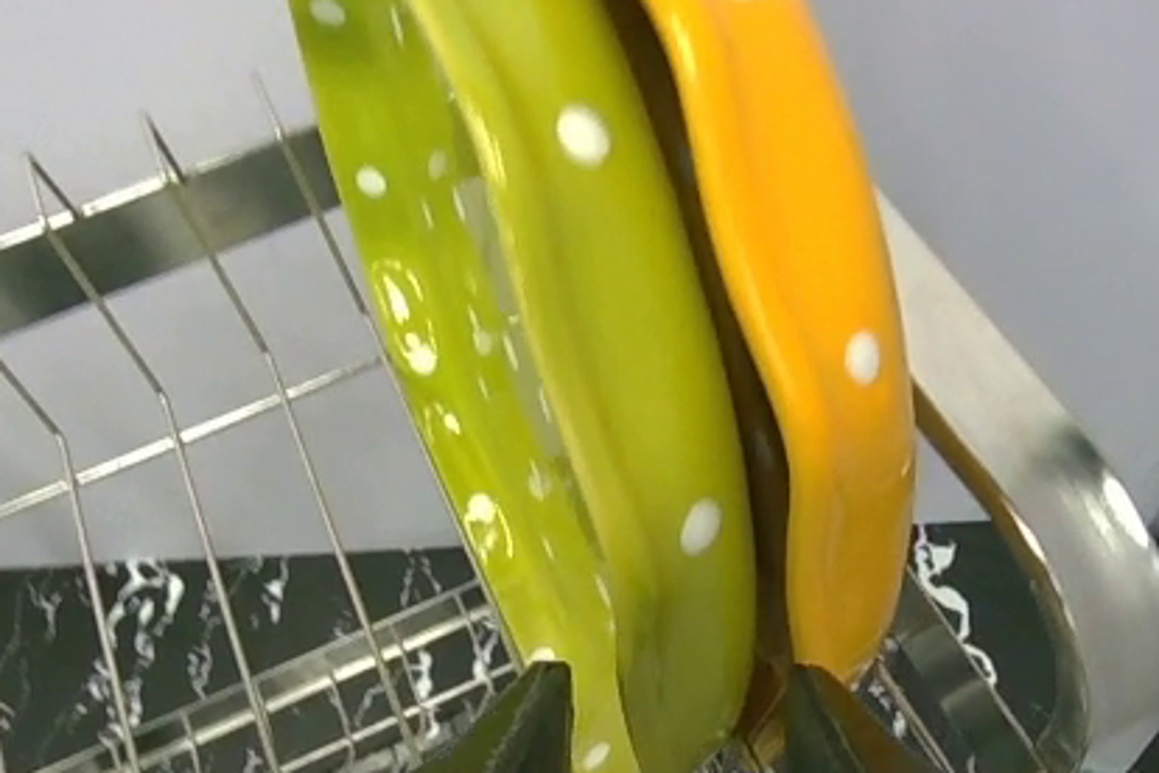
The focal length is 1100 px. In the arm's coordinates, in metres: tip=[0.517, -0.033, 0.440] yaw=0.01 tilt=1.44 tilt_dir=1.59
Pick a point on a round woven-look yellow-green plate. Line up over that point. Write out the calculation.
Round woven-look yellow-green plate: at (561, 382)
Spot straight below the gripper: (675, 689)
Offset right in the image ~ -0.009 m
Offset up in the image ~ 0.015 m
Image right, in the arm's axes = (cos(yaw), sin(yaw)) = (cos(0.01), sin(0.01)) = (1.000, 0.010)
Image up, in the arm's axes = (-sin(yaw), cos(yaw)) = (-0.010, 1.000)
Move = offset right * image right + offset up * image up = -0.009 * (1.000, 0.010) + 0.015 * (-0.010, 1.000) = (-0.009, 0.015) m
Goal = tip + move = (0.517, -0.033) + (-0.009, 0.015) = (0.508, -0.018) m
Distance to move = sqrt((-0.009)**2 + 0.015**2) = 0.017 m
Already lined up (within 0.02 m)? 0.017 < 0.02, so yes
